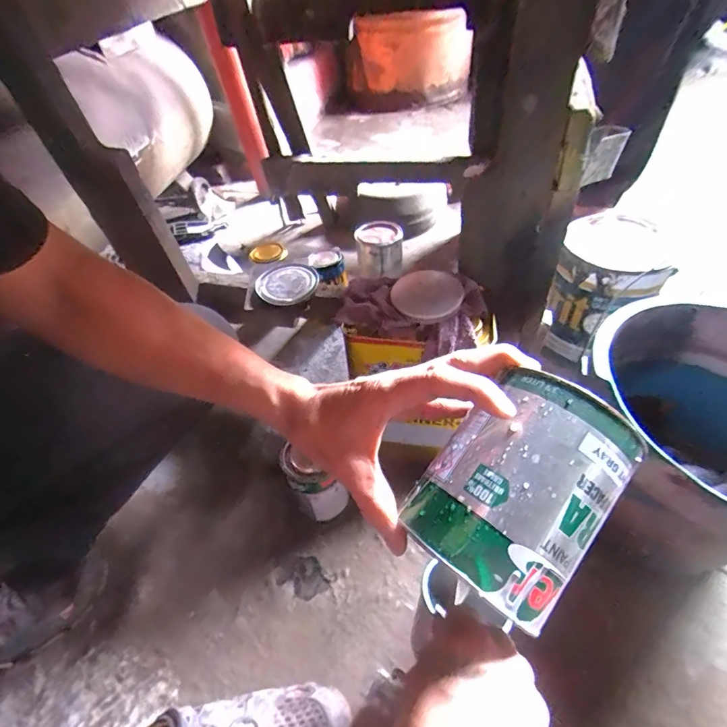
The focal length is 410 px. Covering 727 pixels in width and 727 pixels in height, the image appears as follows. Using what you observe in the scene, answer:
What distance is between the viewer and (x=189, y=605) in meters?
0.505

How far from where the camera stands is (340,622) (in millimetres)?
478

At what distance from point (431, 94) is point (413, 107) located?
8.2cm

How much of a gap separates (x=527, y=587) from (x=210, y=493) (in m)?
0.512

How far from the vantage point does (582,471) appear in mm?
228

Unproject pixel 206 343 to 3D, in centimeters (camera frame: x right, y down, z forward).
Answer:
(-12.7, -1.6, 32.8)

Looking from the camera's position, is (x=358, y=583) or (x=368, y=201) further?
(x=368, y=201)

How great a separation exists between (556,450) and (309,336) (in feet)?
2.071

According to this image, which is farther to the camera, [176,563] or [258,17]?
[258,17]

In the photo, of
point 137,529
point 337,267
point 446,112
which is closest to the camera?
point 137,529

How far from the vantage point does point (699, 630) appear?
1.501 ft

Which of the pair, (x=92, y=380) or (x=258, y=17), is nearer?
(x=92, y=380)

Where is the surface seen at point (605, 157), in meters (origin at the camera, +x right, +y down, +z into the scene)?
(0.203, -0.173, 0.340)

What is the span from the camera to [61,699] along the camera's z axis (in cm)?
44.4

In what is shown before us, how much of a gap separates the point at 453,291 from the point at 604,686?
443mm

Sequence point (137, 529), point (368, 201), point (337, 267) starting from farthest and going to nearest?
point (368, 201) > point (337, 267) > point (137, 529)

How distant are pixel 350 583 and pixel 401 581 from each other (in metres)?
0.064

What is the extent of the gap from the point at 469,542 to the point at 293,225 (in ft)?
3.402

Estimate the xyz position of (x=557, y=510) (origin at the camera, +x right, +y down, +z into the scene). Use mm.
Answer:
(107, 81, 224)

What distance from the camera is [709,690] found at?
1.378 feet

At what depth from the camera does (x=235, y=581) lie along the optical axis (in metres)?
0.522

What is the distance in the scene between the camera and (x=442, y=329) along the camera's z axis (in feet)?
1.385

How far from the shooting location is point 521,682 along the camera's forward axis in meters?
0.221
